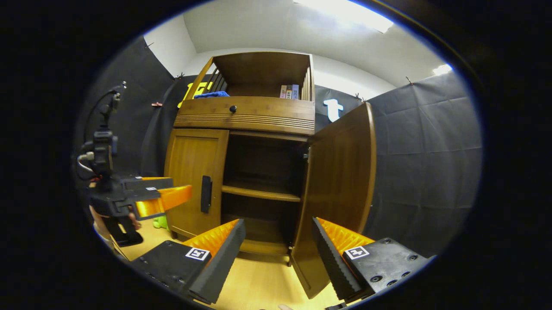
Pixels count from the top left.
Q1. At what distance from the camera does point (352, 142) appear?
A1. 8 inches

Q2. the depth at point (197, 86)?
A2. 21 inches

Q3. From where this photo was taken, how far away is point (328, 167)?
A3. 11 inches

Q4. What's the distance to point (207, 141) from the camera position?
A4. 17 inches

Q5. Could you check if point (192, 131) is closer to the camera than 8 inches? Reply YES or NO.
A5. NO

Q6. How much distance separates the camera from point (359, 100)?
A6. 44 inches

